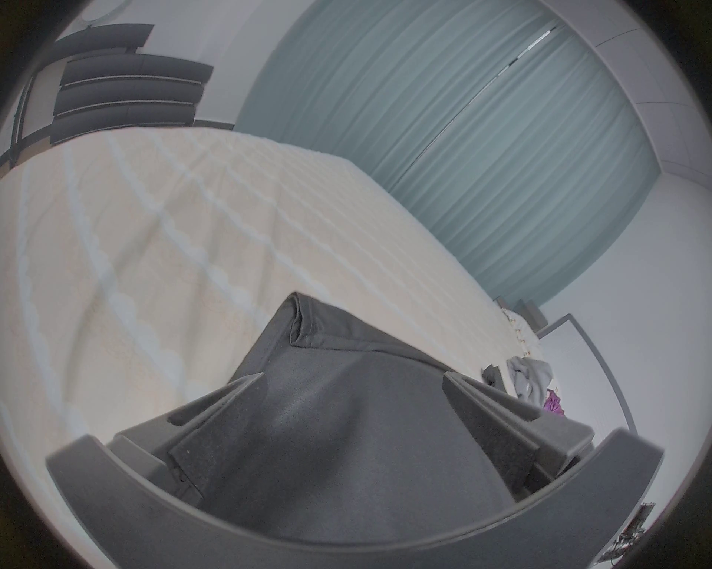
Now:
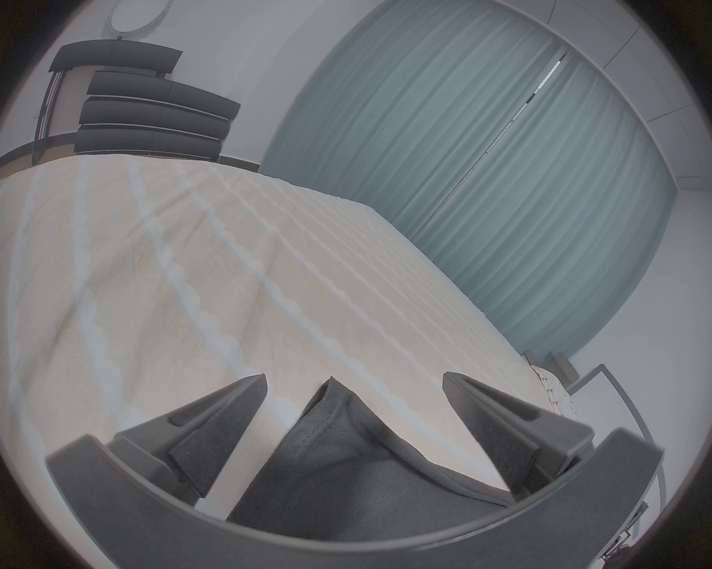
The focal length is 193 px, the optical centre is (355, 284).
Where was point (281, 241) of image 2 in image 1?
[283, 185]
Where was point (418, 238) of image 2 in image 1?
[397, 187]
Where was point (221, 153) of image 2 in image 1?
[196, 117]
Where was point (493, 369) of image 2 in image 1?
[457, 293]
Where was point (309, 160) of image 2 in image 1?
[286, 116]
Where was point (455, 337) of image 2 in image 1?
[422, 263]
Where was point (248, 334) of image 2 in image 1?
[276, 234]
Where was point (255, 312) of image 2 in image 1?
[278, 224]
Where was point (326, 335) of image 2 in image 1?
[322, 240]
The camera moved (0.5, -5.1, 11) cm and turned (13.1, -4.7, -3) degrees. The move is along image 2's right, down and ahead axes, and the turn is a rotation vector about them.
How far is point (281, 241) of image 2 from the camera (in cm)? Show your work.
Same point in image 1: (283, 185)
Lens distortion: too large to triangulate
Estimated depth ≈ 25.3 cm
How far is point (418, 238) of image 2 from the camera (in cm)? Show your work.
Same point in image 1: (397, 187)
Lens distortion: too large to triangulate
Estimated depth ≈ 130.2 cm
